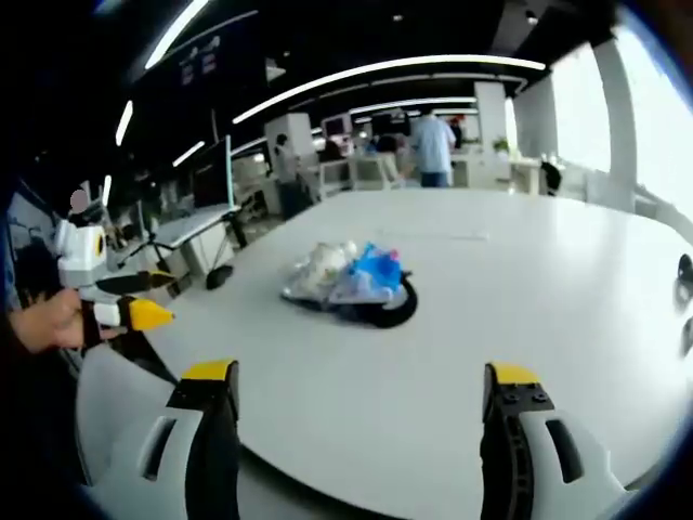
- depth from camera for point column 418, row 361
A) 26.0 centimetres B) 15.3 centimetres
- A)
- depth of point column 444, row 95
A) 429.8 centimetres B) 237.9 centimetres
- A)
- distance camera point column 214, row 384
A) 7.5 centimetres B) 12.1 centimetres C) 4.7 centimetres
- A)
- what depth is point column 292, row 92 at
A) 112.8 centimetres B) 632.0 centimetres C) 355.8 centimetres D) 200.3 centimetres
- C)
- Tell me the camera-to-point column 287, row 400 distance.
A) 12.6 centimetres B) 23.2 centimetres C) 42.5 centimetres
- B)
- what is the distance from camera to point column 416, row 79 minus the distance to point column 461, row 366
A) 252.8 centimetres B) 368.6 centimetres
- B)
